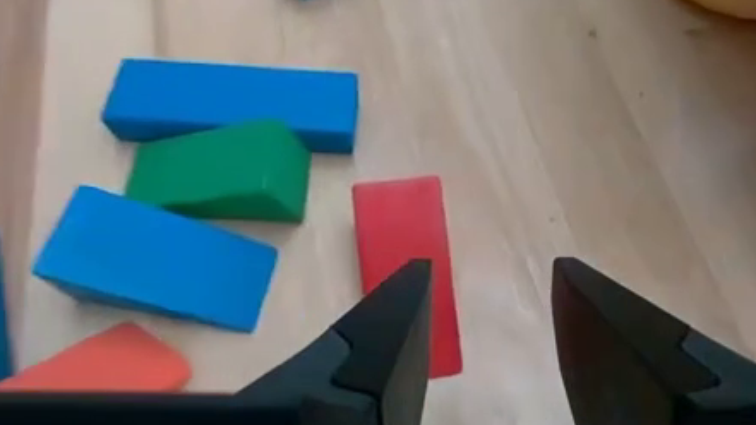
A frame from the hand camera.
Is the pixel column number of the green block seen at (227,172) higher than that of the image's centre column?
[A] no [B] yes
A

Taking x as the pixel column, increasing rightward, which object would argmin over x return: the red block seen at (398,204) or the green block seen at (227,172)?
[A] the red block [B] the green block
B

